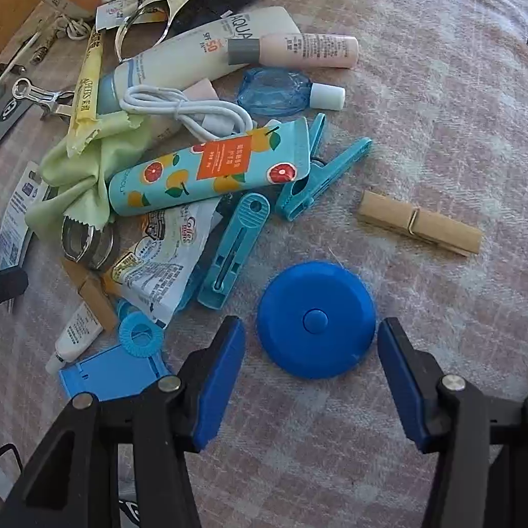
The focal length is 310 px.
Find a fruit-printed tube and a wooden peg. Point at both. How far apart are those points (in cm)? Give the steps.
Fruit-printed tube: at (213, 171), depth ≈ 12.5 cm
Wooden peg: at (419, 228), depth ≈ 13.1 cm
Difference across the image ≈ 9.2 cm
Depth difference = 13.1 - 12.5 = 0.6 cm
Total distance = √(difference across the image² + depth difference²) = √(9.2² + 0.6²) = 9.2 cm
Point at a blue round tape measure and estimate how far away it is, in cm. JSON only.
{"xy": [316, 319], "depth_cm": 12.4}
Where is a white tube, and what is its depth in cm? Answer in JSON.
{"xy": [203, 51], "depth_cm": 14.5}
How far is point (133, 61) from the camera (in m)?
0.142
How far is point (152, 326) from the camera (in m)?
0.118
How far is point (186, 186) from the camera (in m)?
0.124
